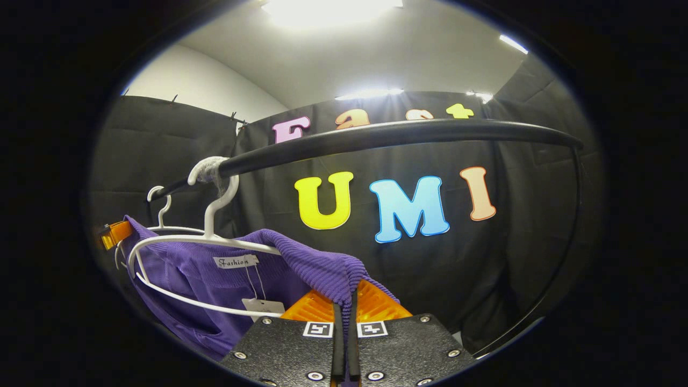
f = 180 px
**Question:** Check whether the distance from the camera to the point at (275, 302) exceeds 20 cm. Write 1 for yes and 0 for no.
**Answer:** 0

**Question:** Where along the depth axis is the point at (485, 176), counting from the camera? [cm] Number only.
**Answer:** 70

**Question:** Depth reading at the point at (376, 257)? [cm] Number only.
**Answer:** 74

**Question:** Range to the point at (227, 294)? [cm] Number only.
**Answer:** 13

